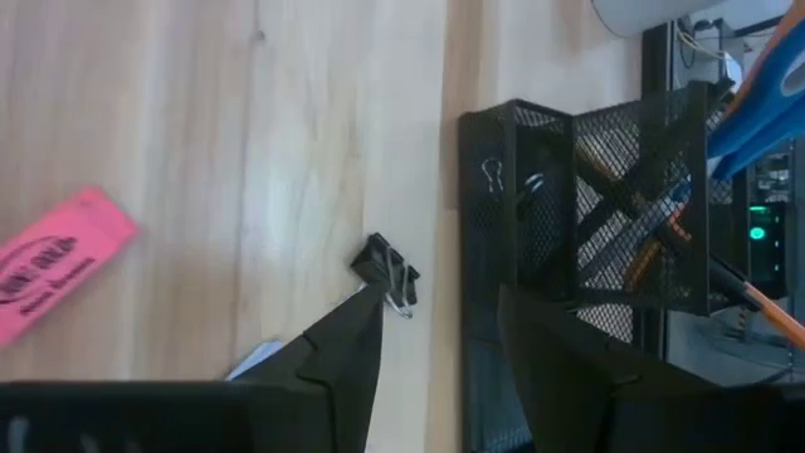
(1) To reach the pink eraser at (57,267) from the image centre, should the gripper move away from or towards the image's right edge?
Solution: away from
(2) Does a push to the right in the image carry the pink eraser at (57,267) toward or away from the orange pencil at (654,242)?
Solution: toward
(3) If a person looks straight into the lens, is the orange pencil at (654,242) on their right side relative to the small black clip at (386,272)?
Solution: no
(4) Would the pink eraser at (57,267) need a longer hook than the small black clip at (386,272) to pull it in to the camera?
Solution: no
